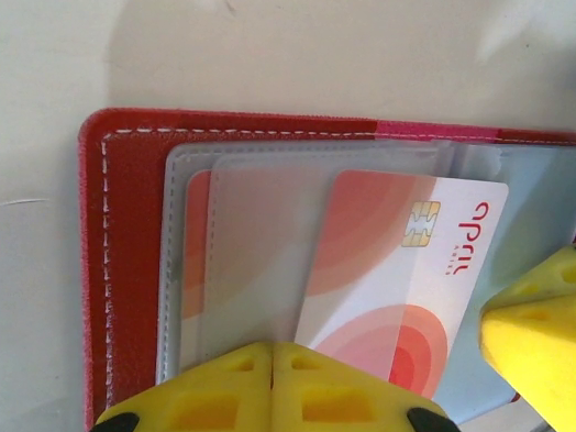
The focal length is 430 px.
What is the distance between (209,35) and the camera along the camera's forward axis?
0.224ft

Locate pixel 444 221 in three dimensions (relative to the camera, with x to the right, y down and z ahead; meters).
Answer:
(0.039, 0.001, 0.109)

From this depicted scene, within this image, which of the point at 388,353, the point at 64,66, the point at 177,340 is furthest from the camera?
the point at 388,353

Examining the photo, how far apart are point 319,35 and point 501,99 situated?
6.0 cm

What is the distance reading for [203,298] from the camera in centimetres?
8.3

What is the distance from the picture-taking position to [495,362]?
0.12m

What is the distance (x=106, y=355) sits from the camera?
7.9cm

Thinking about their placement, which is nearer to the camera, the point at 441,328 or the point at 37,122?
the point at 37,122

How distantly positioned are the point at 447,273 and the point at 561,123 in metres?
0.06

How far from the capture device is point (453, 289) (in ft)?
0.40

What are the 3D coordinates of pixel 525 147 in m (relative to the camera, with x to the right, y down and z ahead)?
(0.065, -0.019, 0.121)

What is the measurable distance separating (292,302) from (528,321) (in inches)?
2.36

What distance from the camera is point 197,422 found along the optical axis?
0.233ft

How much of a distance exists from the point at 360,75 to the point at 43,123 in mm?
58

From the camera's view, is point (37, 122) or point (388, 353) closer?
point (37, 122)

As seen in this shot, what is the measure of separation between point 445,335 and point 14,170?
0.384ft

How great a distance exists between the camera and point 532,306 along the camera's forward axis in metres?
0.11

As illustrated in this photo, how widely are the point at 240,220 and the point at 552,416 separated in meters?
0.09

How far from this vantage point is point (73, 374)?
7.7 cm

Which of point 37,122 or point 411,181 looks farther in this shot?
point 411,181

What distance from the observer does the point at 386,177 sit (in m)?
0.10

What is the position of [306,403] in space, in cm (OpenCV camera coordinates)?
(0.3, 3.1, 7.1)

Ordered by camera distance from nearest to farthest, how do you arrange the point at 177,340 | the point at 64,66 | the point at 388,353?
1. the point at 64,66
2. the point at 177,340
3. the point at 388,353
